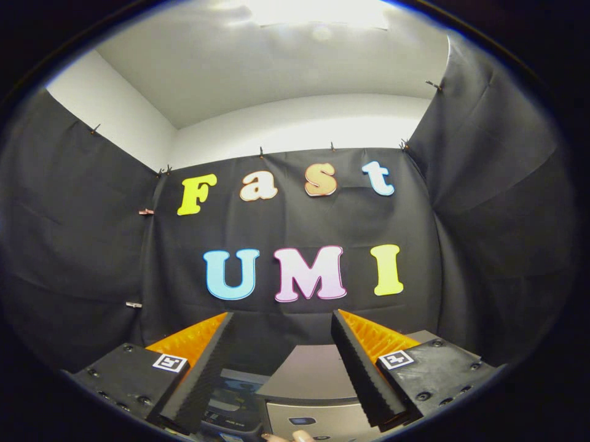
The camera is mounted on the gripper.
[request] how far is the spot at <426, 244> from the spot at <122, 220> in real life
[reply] Approx. 185.4 cm
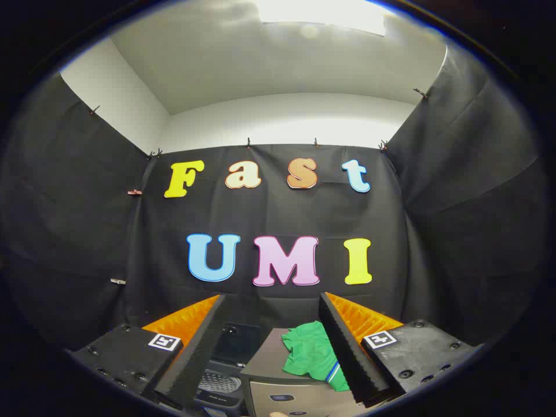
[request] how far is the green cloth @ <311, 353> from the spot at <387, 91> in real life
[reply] Approx. 284.1 cm
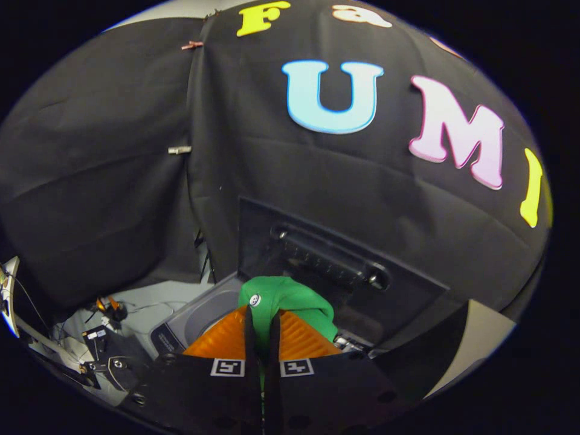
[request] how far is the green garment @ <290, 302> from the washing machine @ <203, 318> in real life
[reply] Approx. 31.6 cm
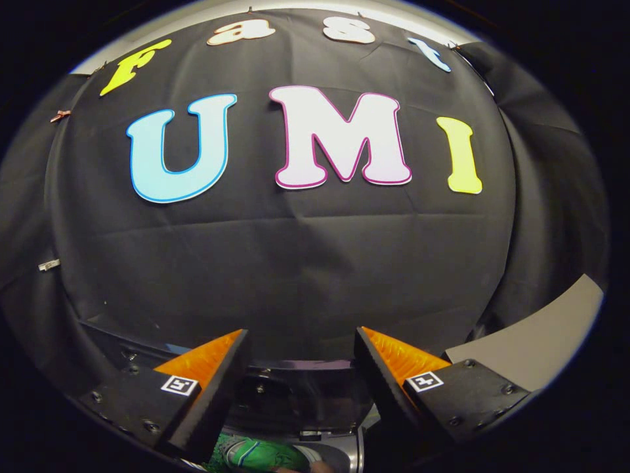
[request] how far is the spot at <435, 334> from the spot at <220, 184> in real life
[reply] Approx. 86.9 cm
